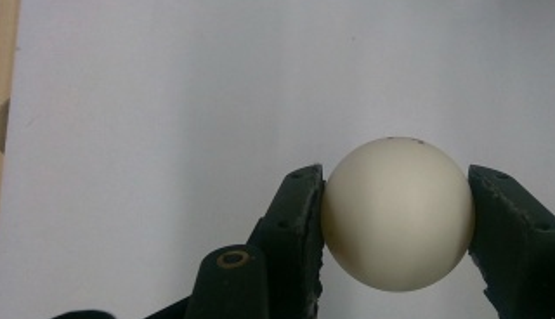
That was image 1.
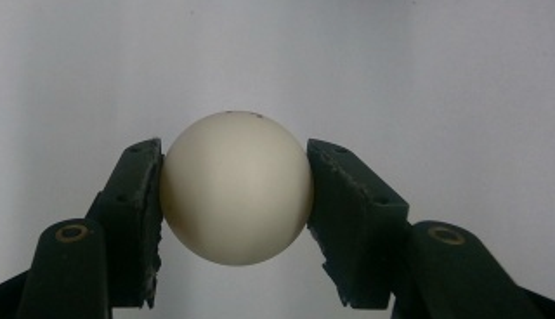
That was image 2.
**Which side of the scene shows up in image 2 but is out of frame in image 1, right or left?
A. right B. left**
A

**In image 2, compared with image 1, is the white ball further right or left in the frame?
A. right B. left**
B

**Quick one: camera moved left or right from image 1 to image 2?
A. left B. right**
B

